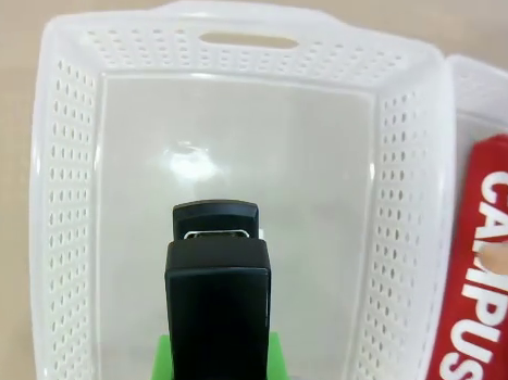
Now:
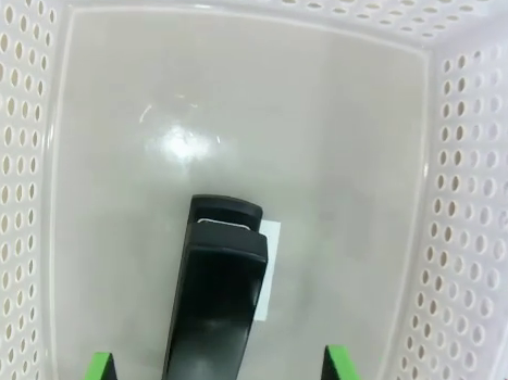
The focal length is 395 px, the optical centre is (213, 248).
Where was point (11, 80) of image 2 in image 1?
[70, 136]
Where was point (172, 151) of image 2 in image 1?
[183, 177]
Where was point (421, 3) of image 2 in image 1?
[358, 64]
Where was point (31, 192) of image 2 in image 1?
[84, 213]
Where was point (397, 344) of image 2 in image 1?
[360, 318]
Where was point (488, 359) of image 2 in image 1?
[417, 319]
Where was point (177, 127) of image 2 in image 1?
[187, 160]
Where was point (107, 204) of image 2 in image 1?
[138, 220]
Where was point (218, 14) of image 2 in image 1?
[212, 79]
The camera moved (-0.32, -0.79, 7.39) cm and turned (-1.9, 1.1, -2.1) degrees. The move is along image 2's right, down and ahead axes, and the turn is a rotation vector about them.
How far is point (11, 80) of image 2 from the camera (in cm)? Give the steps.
In image 1: (70, 136)
Lens distortion: too large to triangulate
Depth by eye: about 13.3 cm
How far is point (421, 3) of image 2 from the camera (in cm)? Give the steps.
In image 1: (358, 64)
Lens distortion: too large to triangulate
Depth by eye: about 12.8 cm
